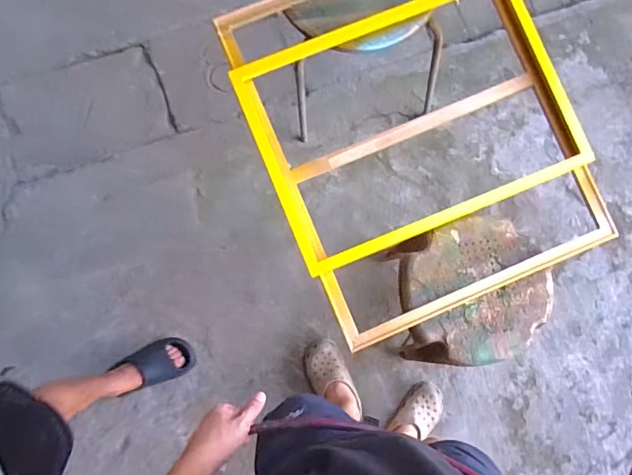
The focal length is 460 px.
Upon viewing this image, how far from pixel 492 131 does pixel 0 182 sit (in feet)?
4.850

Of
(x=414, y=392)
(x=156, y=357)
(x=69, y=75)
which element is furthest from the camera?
(x=69, y=75)

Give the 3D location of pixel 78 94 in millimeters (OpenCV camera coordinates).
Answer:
(-706, -427, 1557)

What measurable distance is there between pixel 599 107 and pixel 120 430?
5.769 feet

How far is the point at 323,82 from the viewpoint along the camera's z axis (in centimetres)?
143.3

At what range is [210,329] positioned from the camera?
139.6cm

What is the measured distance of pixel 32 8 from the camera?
1.615m

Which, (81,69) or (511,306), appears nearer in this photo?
(511,306)

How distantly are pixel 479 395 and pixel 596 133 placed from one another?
93.6 centimetres

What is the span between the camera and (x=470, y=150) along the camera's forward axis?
4.692 feet

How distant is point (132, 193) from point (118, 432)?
0.684 m

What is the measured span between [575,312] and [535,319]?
1.804 feet

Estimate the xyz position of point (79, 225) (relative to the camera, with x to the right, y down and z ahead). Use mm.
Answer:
(-664, -27, 1436)

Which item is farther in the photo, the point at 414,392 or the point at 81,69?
the point at 81,69

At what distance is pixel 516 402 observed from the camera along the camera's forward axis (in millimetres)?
1267

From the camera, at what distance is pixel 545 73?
0.905m

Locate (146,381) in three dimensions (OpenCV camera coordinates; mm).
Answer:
(-450, 397, 1295)

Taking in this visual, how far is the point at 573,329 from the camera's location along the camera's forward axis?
1294mm

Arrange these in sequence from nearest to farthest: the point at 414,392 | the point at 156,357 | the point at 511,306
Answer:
the point at 511,306, the point at 414,392, the point at 156,357

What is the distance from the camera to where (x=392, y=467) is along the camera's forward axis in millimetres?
400

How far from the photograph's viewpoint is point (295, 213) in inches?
36.30

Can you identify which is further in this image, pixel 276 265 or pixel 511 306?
pixel 276 265

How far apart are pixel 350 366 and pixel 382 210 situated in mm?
489
